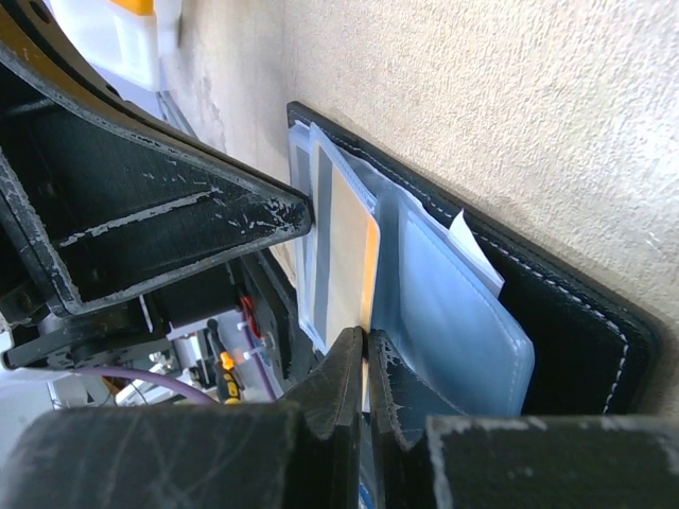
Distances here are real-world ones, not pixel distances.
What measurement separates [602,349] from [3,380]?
35.8 centimetres

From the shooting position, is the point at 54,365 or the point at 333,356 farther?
the point at 54,365

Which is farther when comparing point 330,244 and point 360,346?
point 330,244

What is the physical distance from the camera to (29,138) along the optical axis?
0.468 feet

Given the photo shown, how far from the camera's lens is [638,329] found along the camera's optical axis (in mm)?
67

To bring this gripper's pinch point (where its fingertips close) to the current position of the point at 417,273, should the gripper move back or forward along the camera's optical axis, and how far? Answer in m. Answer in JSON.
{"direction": "back", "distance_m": 0.031}

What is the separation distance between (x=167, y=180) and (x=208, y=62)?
184 mm

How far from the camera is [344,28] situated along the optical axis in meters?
0.132

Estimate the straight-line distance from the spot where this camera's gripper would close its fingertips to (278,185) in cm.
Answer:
6.3

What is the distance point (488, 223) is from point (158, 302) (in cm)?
29.4

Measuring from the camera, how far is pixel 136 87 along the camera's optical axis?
549mm

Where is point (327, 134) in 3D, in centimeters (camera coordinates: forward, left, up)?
(15.7, 0.4, 4.1)

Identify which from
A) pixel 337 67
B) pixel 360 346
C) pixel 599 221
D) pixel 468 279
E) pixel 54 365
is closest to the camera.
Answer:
pixel 599 221

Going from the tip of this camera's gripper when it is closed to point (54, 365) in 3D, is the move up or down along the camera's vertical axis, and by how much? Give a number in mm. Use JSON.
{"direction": "down", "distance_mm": 43}

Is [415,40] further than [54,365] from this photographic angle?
No

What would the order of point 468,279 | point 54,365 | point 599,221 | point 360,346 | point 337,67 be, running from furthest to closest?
point 54,365 > point 337,67 > point 360,346 > point 468,279 > point 599,221

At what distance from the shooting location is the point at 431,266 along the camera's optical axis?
11.0 cm

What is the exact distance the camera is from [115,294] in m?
0.154

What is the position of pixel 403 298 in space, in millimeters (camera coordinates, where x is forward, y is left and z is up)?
(127, -18, -12)

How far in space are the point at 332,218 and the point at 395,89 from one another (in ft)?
0.164

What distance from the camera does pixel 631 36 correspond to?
0.198ft

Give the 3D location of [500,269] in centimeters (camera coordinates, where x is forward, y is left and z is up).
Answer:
(9.1, -3.2, -0.3)

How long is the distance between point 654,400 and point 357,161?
0.317 feet

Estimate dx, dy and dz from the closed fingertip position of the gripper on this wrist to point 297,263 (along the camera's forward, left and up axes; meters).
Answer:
(0.065, 0.028, 0.024)

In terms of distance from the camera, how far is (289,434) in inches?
1.28

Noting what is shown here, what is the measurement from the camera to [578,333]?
0.249ft

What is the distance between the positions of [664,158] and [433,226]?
53 mm
